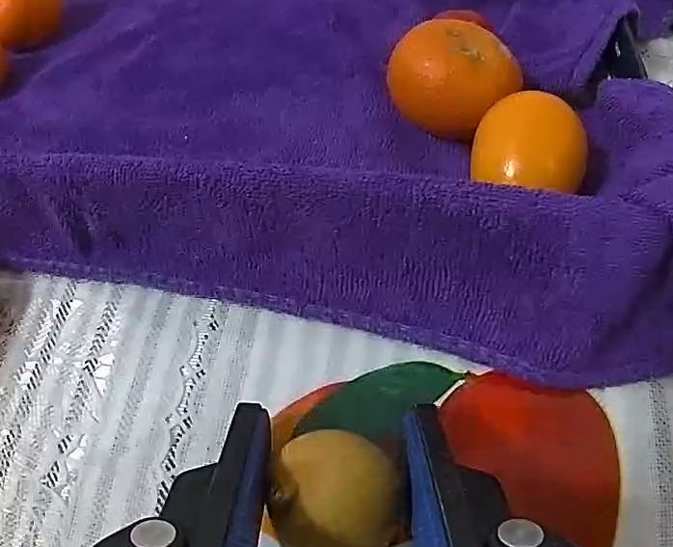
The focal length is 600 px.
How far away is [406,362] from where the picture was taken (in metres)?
0.138

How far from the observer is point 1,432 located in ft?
0.435

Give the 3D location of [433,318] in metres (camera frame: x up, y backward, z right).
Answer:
(-0.010, -0.135, 0.022)

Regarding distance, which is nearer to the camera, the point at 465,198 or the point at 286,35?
the point at 465,198

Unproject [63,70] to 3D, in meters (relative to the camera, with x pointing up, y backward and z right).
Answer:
(0.089, -0.230, -0.120)

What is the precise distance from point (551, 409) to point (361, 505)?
0.177ft

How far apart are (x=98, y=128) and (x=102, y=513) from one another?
0.139m

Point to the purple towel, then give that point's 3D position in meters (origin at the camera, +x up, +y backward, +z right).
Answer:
(247, 135), at (0.045, -0.189, -0.029)

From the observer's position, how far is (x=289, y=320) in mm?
148

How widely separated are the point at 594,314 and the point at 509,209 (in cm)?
3.0

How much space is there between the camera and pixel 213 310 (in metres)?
0.151

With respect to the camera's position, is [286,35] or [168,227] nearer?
[168,227]

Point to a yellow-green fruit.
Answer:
(336, 508)

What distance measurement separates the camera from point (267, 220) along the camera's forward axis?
0.134 metres

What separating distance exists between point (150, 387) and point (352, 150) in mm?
91

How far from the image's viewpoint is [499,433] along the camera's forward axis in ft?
0.408

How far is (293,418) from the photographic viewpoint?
13.1 cm

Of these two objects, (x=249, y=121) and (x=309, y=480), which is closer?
(x=309, y=480)

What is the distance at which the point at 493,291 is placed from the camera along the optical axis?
126mm
